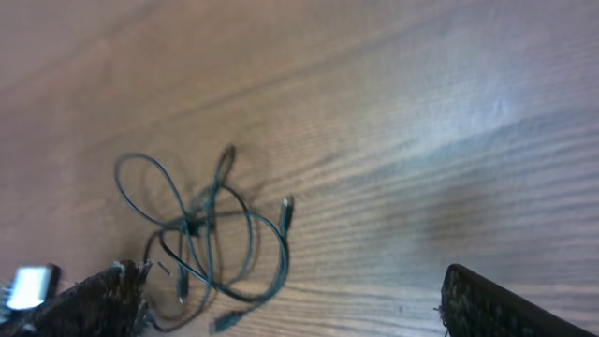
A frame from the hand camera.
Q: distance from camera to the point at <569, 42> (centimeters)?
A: The depth is 20.8 cm.
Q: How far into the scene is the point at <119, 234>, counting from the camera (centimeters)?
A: 43.3 cm or so.
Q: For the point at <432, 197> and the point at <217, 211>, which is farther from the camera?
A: The point at <217, 211>, it's more distant.
